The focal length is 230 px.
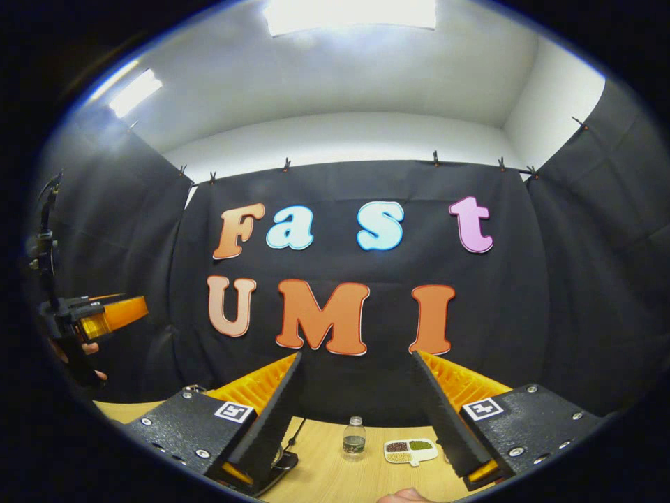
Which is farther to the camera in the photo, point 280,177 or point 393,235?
point 280,177

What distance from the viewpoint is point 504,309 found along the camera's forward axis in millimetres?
699

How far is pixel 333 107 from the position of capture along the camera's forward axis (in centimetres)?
214.8

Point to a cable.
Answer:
(285,461)

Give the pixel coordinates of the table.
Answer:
(340,475)

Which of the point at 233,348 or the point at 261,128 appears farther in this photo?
the point at 261,128

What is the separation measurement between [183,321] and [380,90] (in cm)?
282.6

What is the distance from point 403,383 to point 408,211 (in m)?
0.813

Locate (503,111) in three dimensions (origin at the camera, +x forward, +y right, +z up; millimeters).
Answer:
(1584, 1973, 1984)

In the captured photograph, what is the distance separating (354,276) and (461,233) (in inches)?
19.37

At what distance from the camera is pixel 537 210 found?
0.771m

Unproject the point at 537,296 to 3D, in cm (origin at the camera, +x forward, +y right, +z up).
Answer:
(66.1, 88.7, -22.3)

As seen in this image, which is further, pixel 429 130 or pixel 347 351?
pixel 429 130

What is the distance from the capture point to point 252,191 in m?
1.041

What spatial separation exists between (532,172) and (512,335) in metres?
1.021

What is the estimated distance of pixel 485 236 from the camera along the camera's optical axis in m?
0.802

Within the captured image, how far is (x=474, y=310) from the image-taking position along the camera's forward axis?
0.732 meters

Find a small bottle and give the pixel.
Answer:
[354, 436]

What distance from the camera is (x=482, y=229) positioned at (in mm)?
819

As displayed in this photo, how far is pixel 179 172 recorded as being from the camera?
106.6 centimetres
